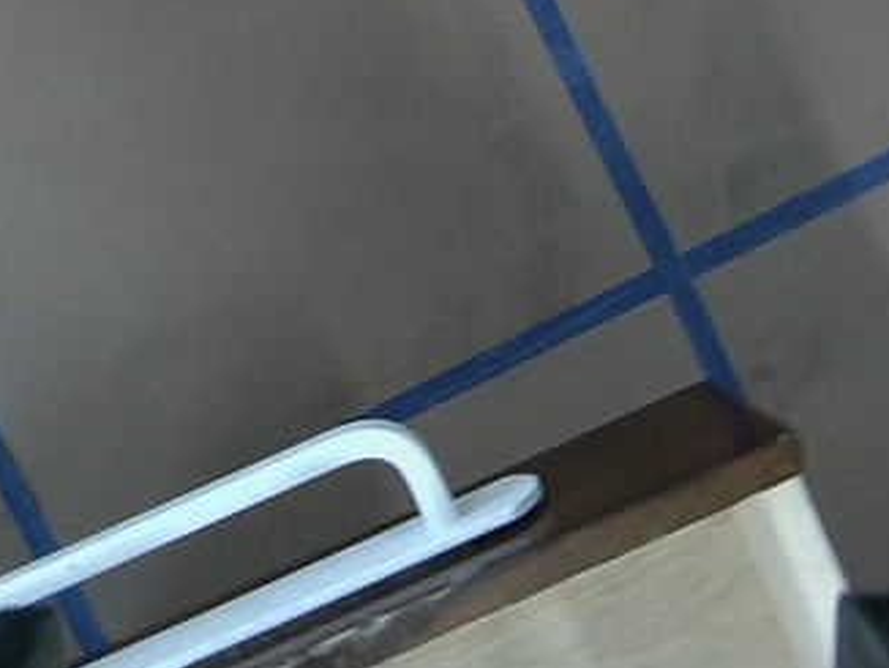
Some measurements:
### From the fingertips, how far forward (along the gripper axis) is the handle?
Approximately 14.0 centimeters.

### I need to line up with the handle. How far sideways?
Something like 1.1 centimeters to the right.

